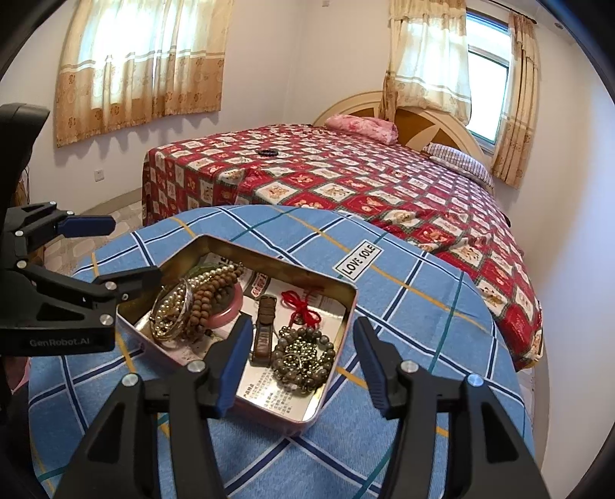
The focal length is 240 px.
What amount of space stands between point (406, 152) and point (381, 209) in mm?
1432

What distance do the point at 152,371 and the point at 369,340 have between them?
202 millimetres

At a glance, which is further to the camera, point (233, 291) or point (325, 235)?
point (325, 235)

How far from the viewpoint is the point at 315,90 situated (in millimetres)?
2123

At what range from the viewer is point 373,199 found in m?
0.541

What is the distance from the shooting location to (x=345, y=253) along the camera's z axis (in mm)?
346

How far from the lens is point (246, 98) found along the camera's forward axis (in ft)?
6.536

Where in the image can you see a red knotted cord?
(303, 307)

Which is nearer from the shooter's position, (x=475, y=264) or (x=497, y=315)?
(x=497, y=315)

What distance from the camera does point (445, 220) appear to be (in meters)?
0.532

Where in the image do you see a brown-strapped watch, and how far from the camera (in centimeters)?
(266,333), 21.5 centimeters

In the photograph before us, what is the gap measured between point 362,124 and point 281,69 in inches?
53.00

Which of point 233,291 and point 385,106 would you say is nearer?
point 233,291

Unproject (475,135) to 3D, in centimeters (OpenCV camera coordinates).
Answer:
(160.0, -115.9, 147.0)

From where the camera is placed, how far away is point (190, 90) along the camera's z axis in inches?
56.52

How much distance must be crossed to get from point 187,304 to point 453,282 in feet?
1.186

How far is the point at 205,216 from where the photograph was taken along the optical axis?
373mm

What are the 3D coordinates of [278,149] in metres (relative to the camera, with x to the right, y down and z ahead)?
(-0.093, -0.473, 0.913)

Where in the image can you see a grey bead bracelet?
[303,357]

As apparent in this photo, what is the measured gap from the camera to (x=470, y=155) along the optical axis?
5.001 feet
